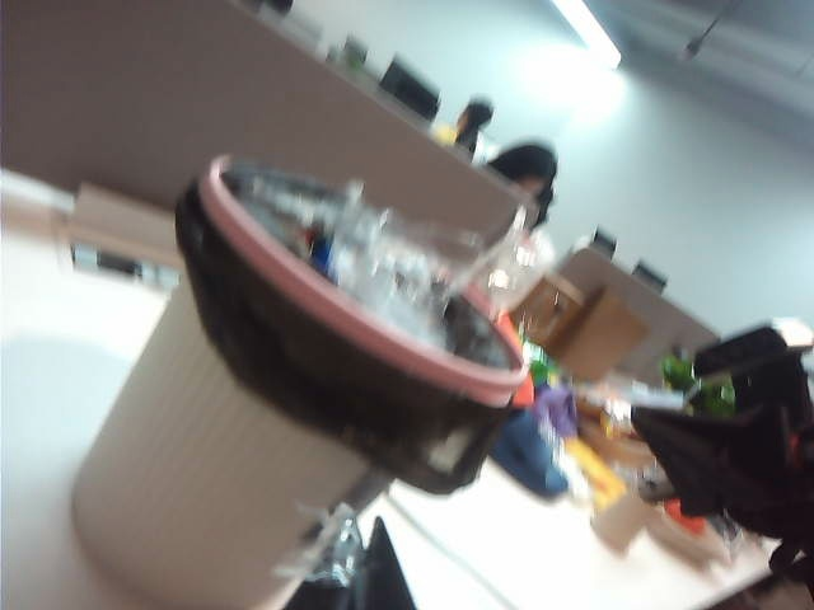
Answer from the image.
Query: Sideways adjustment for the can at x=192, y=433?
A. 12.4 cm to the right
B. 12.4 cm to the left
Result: B. 12.4 cm to the left
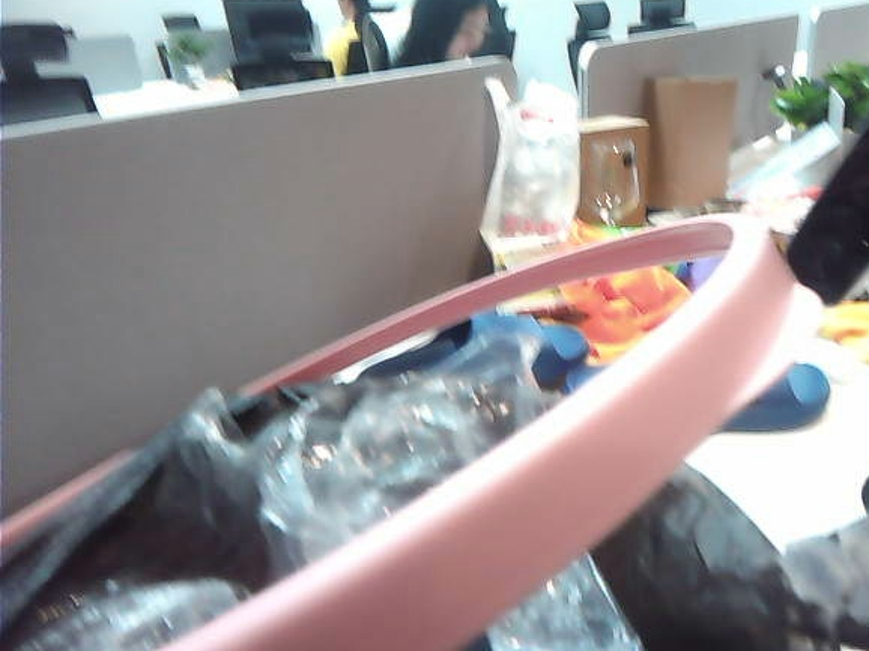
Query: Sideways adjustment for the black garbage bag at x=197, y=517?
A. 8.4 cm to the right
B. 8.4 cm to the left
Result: B. 8.4 cm to the left
